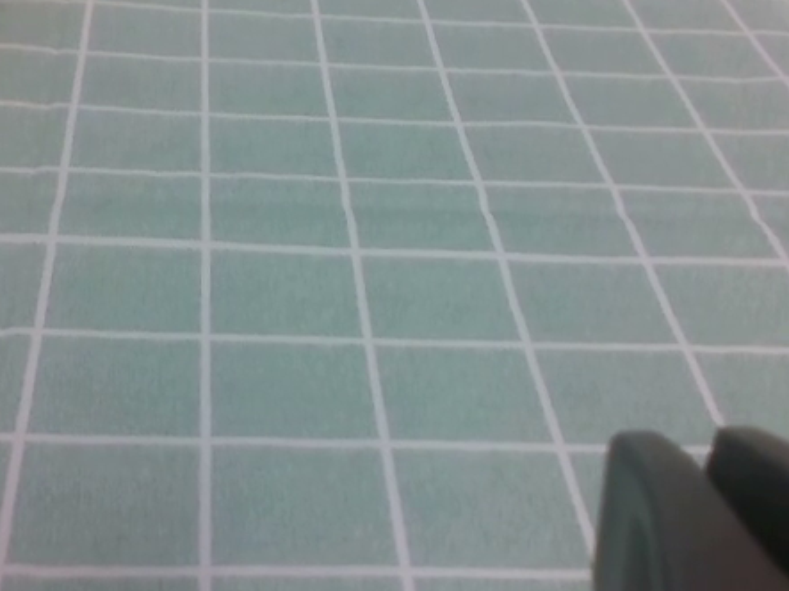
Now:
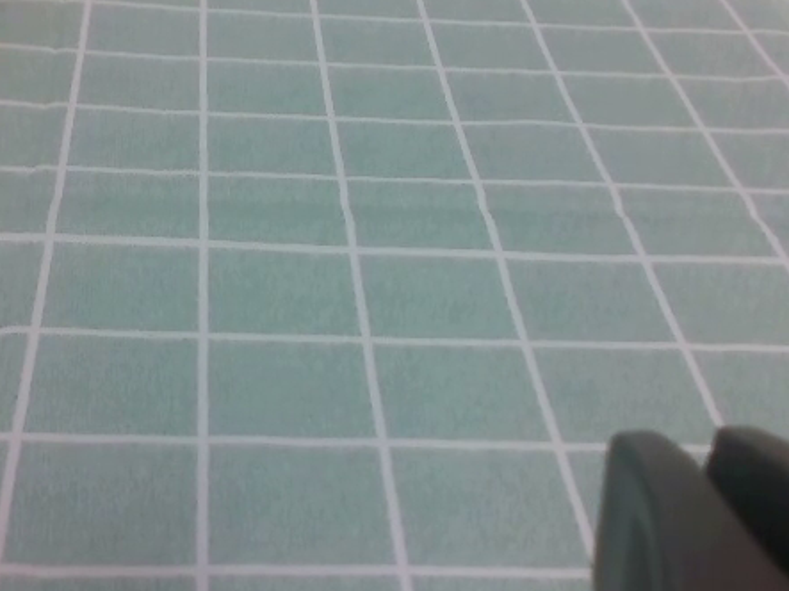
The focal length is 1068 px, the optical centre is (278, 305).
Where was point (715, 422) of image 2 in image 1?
[716, 423]
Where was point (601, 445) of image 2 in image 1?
[602, 447]
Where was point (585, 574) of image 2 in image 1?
[586, 575]
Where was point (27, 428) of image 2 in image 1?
[30, 429]
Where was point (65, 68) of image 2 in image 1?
[66, 69]
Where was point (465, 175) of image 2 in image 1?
[467, 176]
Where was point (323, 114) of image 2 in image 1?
[324, 115]
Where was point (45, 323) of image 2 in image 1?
[48, 324]
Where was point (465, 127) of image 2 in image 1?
[467, 128]
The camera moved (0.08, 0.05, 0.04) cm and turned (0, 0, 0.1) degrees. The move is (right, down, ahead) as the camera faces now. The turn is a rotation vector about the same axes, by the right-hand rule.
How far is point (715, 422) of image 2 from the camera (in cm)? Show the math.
Match in image 1: (716, 423)
Lens distortion: small
With the camera's turn undone = (716, 423) rotated by (0, 0, -0.1) degrees = (716, 422)
Parallax in x = 716 - 715 = 1 px, too small to triangulate
Depth by eye ≈ 27.3 cm
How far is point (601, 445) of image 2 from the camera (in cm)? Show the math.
Match in image 1: (602, 447)
Lens distortion: small
With the camera's turn undone = (602, 447) rotated by (0, 0, -0.1) degrees = (602, 446)
Parallax in x = 602 - 601 = 1 px, too small to triangulate
Depth by eye ≈ 26.3 cm
